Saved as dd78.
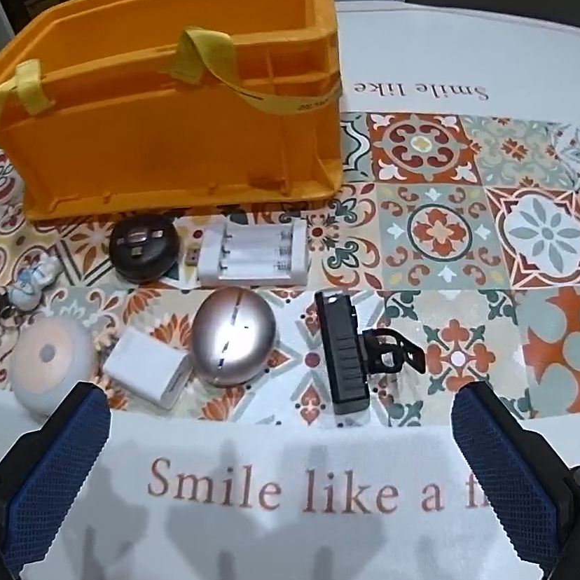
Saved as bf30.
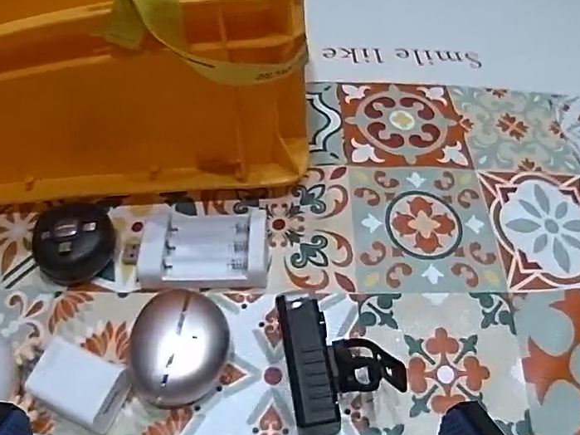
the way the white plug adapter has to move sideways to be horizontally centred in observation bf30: right.
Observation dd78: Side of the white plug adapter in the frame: left.
